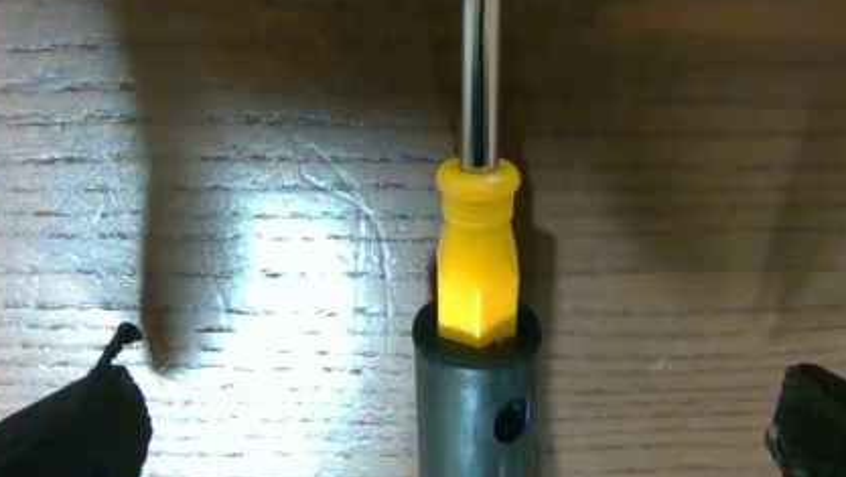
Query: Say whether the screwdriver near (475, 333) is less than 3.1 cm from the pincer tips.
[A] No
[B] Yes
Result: B
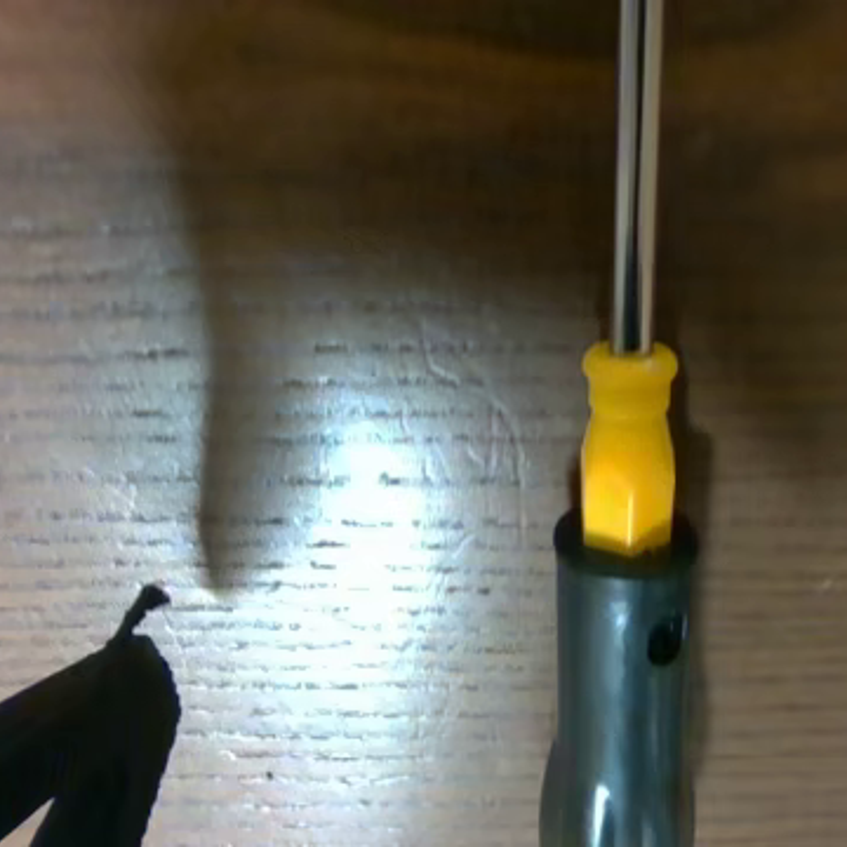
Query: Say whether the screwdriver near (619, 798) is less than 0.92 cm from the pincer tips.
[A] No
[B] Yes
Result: A
